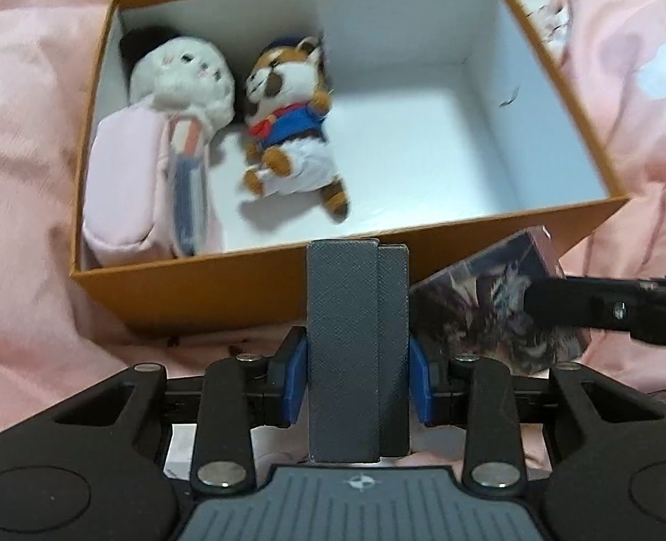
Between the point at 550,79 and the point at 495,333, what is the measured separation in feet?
0.671

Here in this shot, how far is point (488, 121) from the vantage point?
1.240ft

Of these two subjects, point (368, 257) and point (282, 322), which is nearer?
point (368, 257)

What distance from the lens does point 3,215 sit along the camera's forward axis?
18.8cm

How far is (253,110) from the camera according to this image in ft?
1.083

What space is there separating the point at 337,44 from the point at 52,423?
0.368 meters

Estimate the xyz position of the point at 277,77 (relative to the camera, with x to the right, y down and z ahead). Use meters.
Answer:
(-0.041, -0.135, 0.310)

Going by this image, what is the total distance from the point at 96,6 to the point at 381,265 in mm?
307

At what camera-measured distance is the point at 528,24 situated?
0.931ft

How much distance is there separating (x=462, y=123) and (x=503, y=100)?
1.79 inches

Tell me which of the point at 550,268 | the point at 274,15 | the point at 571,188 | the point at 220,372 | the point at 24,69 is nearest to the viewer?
the point at 220,372

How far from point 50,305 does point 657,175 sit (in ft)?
1.516

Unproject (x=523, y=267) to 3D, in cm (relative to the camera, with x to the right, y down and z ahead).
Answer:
(7.2, 0.0, 16.7)

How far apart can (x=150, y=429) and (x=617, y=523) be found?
0.264 feet

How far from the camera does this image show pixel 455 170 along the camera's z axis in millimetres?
364

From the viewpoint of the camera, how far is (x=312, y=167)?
31.1 cm

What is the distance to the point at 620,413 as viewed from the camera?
0.076 m

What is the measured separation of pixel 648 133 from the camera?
13.33 inches

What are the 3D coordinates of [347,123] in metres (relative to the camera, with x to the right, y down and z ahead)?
(0.011, -0.121, 0.374)

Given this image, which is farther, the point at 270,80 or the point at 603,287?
the point at 270,80

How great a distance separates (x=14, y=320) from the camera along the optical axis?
0.596ft

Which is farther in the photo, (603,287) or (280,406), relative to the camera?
(603,287)

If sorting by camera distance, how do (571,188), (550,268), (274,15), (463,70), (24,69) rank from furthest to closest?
(463,70) > (274,15) > (571,188) > (24,69) > (550,268)
